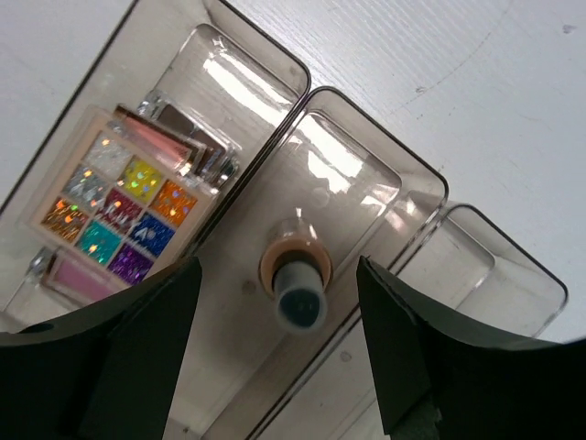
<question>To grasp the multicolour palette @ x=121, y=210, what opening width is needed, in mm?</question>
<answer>67 mm</answer>
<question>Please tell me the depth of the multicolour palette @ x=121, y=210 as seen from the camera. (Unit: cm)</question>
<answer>17.0 cm</answer>
